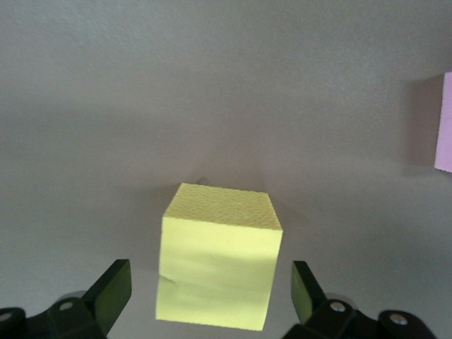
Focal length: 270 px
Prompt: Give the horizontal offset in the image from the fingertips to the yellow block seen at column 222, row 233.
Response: Right by 0.3 inches.

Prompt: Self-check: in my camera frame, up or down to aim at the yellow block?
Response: Up.

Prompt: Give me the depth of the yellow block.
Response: 5.1 inches.

